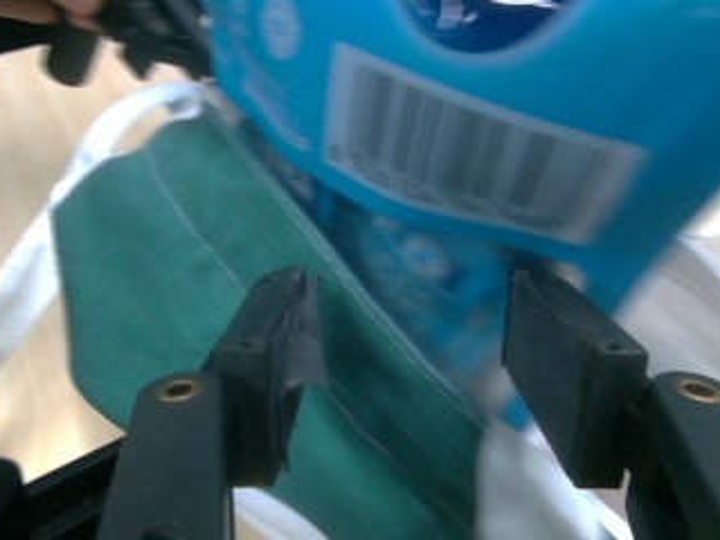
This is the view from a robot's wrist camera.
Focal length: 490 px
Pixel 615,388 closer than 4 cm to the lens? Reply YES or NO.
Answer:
NO.
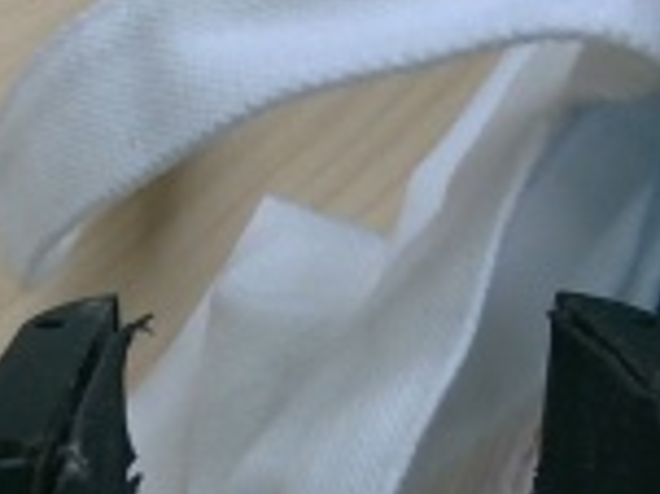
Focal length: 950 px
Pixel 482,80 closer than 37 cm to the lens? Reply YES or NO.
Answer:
YES.
